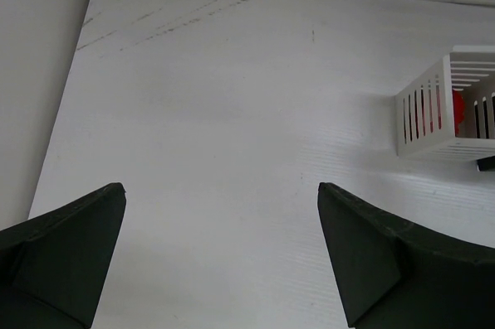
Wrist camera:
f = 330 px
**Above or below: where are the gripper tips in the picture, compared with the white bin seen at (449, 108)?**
below

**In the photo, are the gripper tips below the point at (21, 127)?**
yes

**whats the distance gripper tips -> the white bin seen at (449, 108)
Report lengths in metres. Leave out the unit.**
0.221

